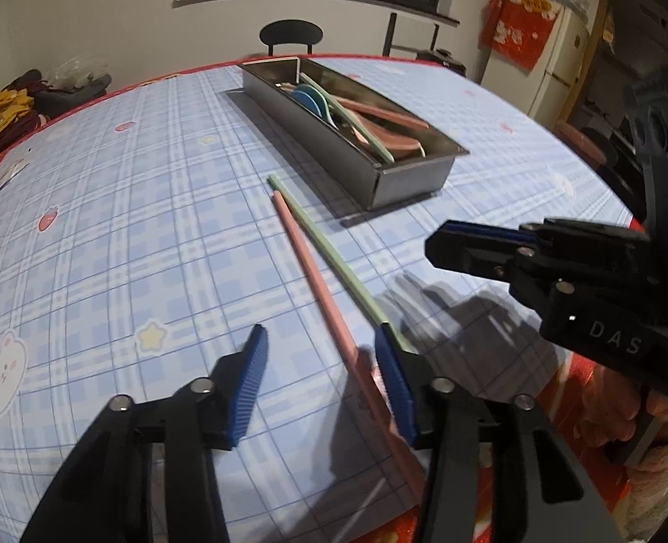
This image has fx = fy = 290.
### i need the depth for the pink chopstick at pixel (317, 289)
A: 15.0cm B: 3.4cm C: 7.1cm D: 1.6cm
A

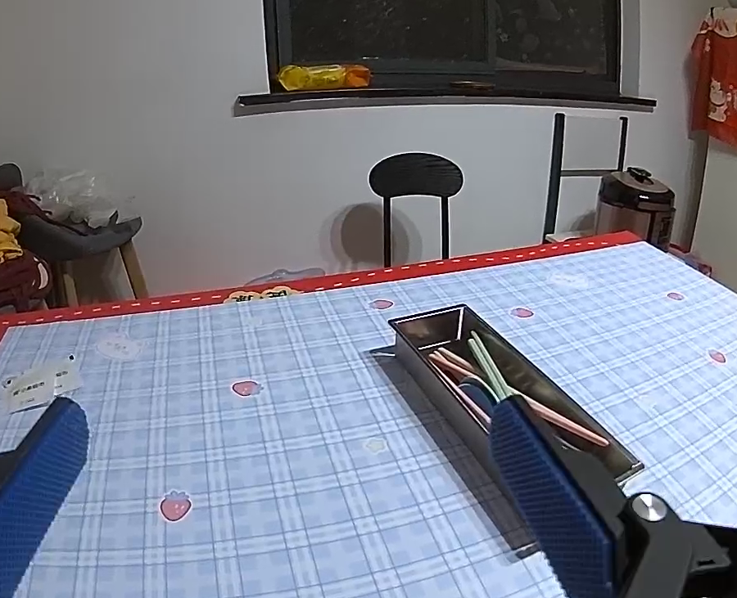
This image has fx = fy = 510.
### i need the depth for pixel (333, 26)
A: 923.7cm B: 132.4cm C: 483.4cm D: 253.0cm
B

